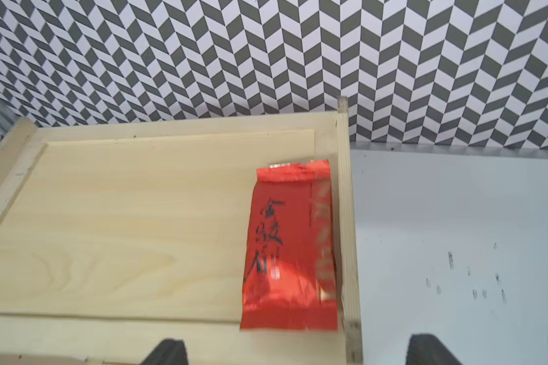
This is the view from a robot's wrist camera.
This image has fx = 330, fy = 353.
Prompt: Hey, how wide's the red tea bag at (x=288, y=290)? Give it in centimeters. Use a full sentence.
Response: A gripper closing on the red tea bag at (x=288, y=290) needs an opening of about 5.1cm.

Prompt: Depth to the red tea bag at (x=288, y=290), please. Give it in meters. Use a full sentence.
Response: Measured from the camera, the red tea bag at (x=288, y=290) is 0.184m away.

